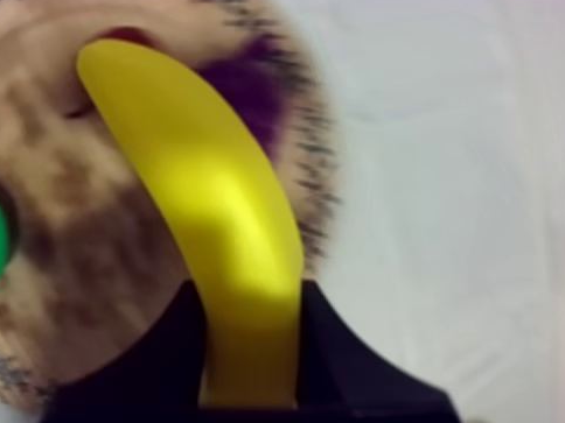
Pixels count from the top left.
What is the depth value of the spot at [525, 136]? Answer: about 38.2 centimetres
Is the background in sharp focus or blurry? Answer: Blurry
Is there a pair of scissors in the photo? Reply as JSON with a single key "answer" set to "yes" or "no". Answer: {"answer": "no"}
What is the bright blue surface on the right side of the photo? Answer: The surface on the right is not bright blue; it is whitish and looks like a plain sheet or cloth.
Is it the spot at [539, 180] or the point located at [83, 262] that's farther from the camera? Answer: the spot at [539, 180]
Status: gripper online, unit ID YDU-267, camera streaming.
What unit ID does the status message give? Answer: YDU-267
